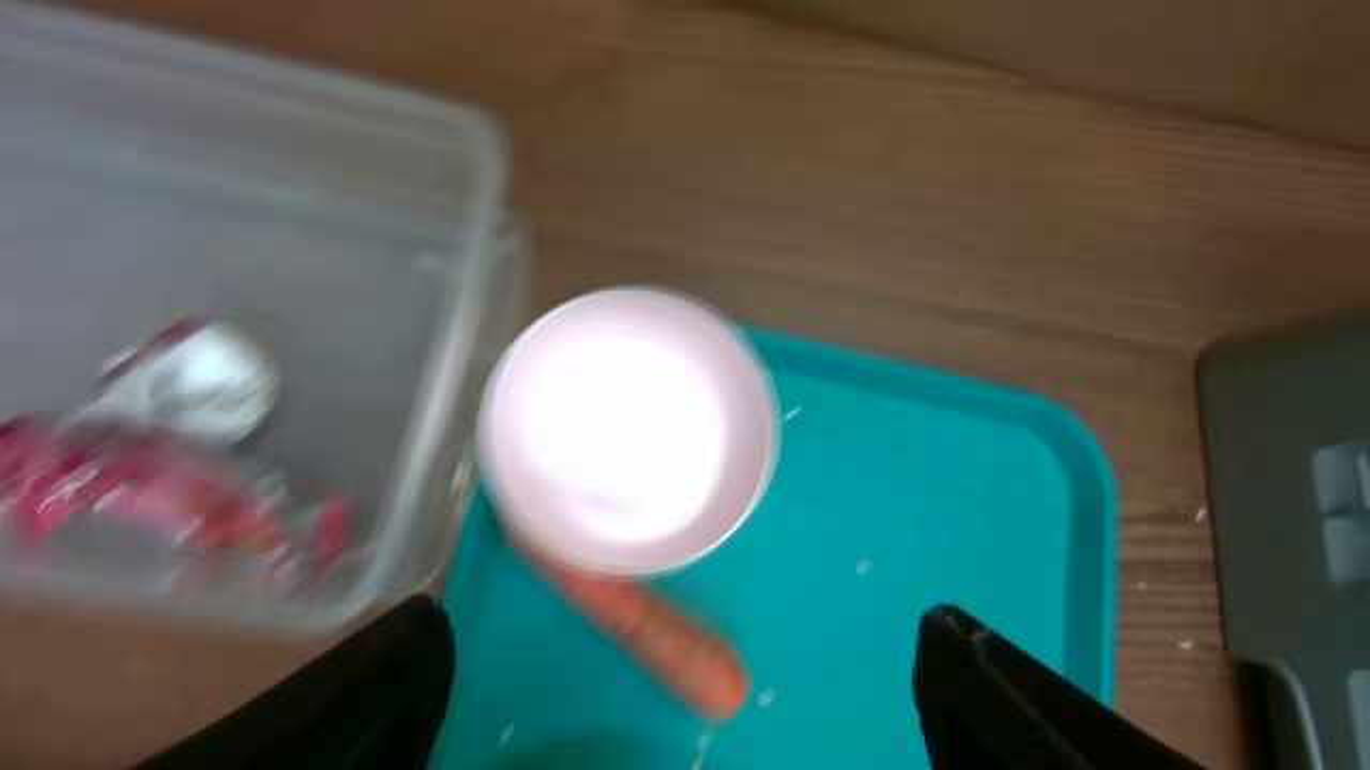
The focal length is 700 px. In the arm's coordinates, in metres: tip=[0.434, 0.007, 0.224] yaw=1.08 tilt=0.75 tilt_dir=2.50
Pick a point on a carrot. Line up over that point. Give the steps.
Carrot: at (673, 644)
Going straight down, the gripper lands at: (615, 605)
Gap right in the picture ≈ 0.024 m
Gap up in the picture ≈ -0.015 m
Picture right, in the arm's axes = (cos(yaw), sin(yaw)) = (cos(1.08), sin(1.08)) = (0.471, 0.882)
Picture up, in the arm's axes = (-sin(yaw), cos(yaw)) = (-0.882, 0.471)
Move = gap right × picture right + gap up × picture up = 0.024 × (0.471, 0.882) + (-0.015) × (-0.882, 0.471) = (0.025, 0.014) m
Goal = tip + move = (0.434, 0.007) + (0.025, 0.014) = (0.459, 0.021) m
Length of the move = √(0.025² + 0.014²) = 0.029 m
Lined up to begin with (within 0.02 m)? 0.029 ≥ 0.02, so no
